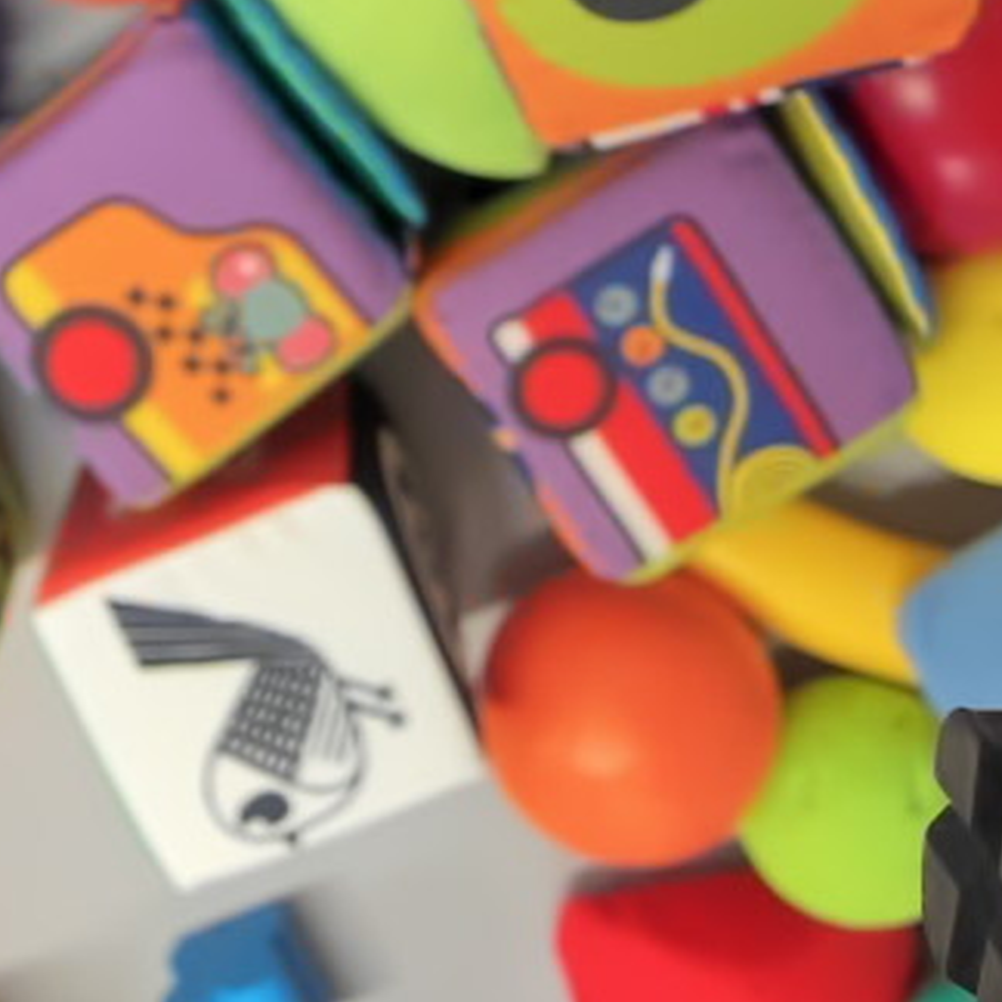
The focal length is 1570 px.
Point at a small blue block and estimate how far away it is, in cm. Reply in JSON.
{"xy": [252, 994], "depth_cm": 41.1}
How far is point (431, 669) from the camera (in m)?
0.34
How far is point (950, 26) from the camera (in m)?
0.27
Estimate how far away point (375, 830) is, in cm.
43.6
